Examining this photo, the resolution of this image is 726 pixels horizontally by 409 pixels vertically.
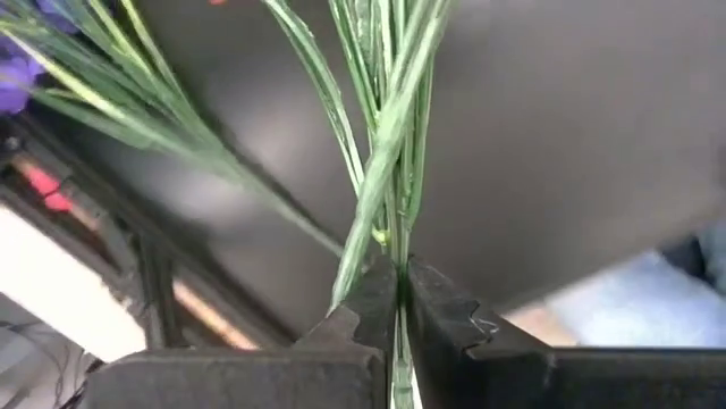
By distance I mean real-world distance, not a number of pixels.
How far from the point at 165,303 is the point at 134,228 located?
6.5 centimetres

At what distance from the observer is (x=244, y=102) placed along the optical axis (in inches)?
10.11

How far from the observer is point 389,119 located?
99mm

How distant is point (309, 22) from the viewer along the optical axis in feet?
0.75

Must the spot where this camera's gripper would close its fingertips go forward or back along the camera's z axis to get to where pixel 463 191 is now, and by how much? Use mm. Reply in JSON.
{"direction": "forward", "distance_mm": 172}

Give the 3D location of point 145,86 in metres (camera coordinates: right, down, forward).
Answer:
(-0.147, -0.081, 0.243)

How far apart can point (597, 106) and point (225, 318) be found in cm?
34.6

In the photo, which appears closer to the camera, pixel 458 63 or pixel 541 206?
pixel 458 63

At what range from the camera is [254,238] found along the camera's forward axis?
314 mm

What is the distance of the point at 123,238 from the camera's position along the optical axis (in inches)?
11.54

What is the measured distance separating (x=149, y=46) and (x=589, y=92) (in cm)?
29.0

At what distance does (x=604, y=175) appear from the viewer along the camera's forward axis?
0.883 ft

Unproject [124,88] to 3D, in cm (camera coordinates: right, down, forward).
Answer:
(-16.4, -8.1, 24.6)

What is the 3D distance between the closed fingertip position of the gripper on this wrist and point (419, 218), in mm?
189

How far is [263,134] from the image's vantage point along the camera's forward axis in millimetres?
267

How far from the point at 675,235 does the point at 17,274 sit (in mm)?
578

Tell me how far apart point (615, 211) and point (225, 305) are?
33.7cm

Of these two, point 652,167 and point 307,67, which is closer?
point 307,67

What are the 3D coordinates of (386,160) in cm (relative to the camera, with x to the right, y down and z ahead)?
(0.5, -1.3, 10.1)

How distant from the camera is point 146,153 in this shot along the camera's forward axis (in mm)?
279

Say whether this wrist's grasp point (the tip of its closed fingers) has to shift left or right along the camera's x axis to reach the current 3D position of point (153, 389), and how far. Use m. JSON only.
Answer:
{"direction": "left", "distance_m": 0.031}

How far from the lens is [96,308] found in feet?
1.20

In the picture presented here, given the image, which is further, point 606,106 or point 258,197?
point 258,197

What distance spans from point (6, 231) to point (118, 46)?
0.20 metres

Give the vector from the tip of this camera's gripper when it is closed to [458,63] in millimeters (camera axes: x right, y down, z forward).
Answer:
(50, -112, 127)
